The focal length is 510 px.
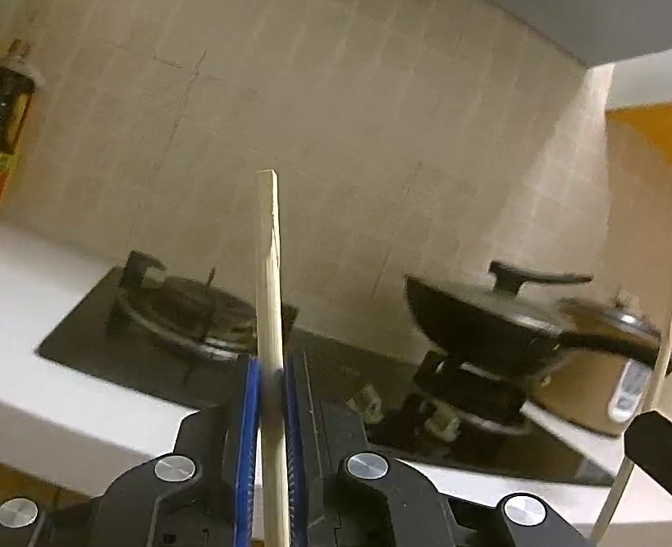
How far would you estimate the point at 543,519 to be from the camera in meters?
0.07

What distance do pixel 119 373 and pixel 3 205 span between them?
584 millimetres

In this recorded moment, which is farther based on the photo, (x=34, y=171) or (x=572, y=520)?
(x=34, y=171)

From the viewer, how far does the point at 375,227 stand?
0.96 meters

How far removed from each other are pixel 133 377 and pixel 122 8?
70.3 cm

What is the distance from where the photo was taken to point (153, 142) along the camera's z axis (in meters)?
0.82

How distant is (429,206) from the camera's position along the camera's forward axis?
98.8cm

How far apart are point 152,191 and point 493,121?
2.296 feet

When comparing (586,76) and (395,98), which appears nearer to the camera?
(395,98)

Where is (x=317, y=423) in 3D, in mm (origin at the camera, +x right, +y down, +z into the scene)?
(-3, 31, 100)

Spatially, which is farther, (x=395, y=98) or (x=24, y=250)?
(x=395, y=98)

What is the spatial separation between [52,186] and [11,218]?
0.10m

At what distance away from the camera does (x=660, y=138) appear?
1.06 m

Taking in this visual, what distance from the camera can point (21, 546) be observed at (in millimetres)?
58

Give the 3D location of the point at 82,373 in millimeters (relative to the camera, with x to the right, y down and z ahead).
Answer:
(-203, 84, 367)

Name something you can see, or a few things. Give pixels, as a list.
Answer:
- thin pale wooden chopstick (274,359)

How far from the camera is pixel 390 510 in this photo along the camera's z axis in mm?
75

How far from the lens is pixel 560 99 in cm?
103.7
